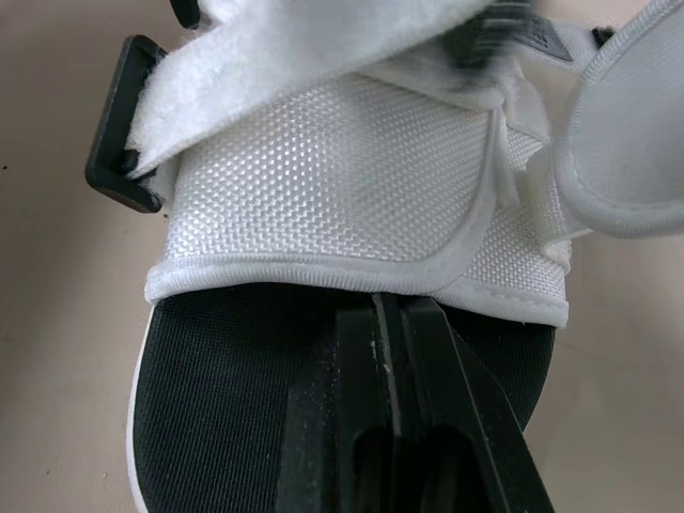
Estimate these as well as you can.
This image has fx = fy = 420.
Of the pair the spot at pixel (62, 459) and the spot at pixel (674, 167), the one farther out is the spot at pixel (62, 459).
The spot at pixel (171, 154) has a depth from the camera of seven centimetres.
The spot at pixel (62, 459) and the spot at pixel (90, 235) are six centimetres apart.
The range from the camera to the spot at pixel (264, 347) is nine centimetres.
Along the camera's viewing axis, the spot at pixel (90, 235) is twelve centimetres out.
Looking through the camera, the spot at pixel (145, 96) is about eight centimetres away.
